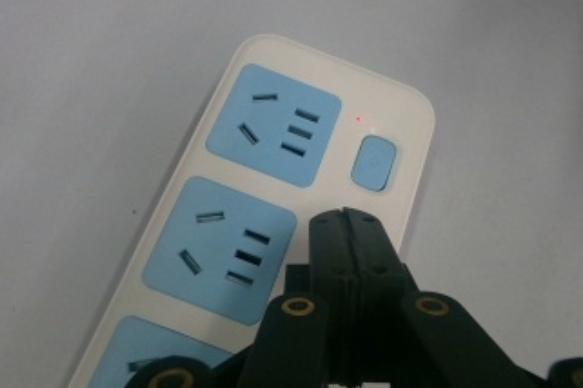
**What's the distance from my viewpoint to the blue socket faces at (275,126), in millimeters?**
124 millimeters

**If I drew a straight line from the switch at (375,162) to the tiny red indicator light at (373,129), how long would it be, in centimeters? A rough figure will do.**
1 centimeter

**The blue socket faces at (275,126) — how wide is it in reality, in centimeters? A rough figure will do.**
3 centimeters

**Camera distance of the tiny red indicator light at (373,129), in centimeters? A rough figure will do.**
13 centimeters

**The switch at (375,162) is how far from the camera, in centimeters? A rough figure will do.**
12 centimeters

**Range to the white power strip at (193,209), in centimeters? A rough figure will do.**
11 centimeters

